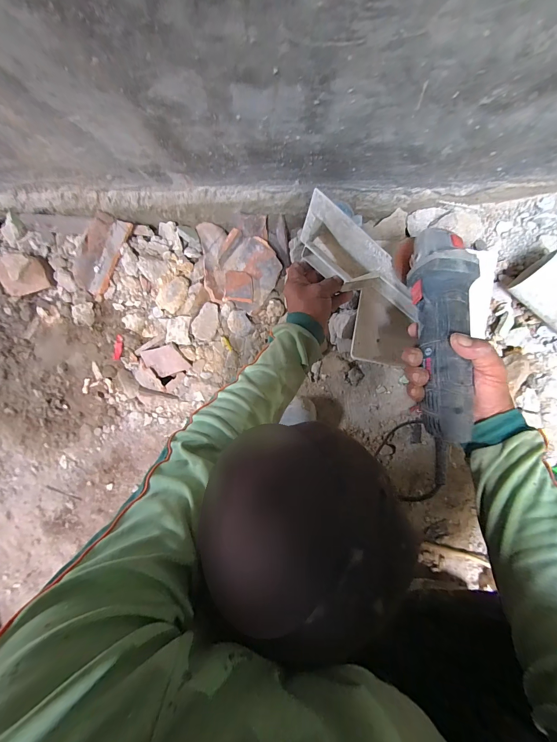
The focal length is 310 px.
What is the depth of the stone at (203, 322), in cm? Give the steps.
Endpoints: (216, 304), (197, 340)
Actual size ≈ 8.9 cm
Size in pixels = √((216 − 197)² + (340 − 304)²) = 41 px
Distance from the camera = focal length × actual size / size in pixels = 310 × 8.9 / 41 = 67.3 cm
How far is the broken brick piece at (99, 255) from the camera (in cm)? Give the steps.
Endpoints: (114, 218), (83, 290)
Actual size ≈ 17.4 cm
Size in pixels = √((114 − 83)² + (290 − 218)²) = 78 px
Distance from the camera = focal length × actual size / size in pixels = 310 × 17.4 / 78 = 69.2 cm
